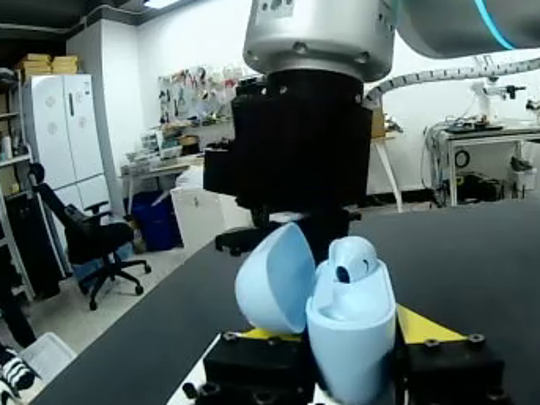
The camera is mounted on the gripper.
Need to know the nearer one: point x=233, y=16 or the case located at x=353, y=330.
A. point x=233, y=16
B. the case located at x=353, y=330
B
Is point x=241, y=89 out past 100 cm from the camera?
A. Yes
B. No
A
